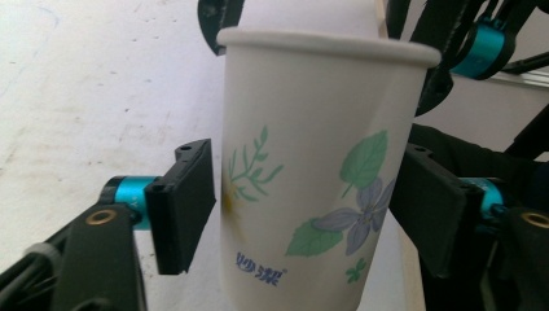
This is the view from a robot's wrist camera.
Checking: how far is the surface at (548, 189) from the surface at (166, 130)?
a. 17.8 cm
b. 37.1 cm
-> b
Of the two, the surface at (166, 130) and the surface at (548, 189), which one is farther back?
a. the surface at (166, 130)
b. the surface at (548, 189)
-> b
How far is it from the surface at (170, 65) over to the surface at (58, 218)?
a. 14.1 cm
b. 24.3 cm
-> a
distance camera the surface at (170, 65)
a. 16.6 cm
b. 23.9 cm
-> b
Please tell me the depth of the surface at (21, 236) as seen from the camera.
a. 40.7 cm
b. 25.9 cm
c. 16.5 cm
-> c
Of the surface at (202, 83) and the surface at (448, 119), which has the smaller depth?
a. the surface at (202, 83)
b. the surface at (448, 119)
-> a
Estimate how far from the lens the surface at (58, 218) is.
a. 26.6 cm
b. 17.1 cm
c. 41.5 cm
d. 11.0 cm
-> b
